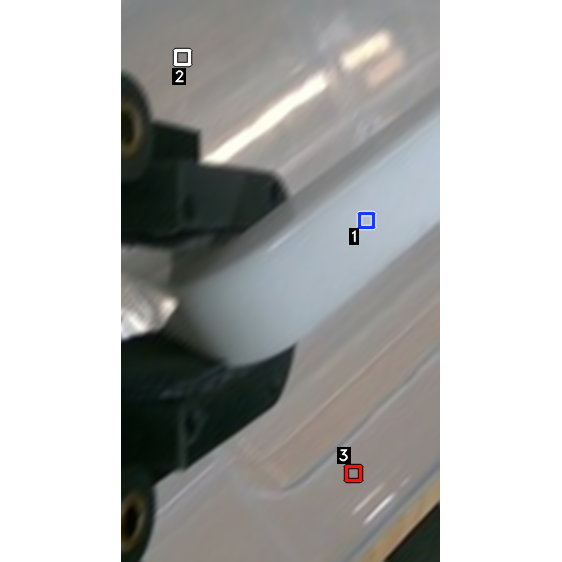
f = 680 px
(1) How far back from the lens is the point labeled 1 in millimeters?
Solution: Around 95 millimeters.
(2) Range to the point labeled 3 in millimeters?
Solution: Around 405 millimeters.
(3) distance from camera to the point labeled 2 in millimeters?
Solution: Around 293 millimeters.
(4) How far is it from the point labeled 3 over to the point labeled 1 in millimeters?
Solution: Around 334 millimeters.
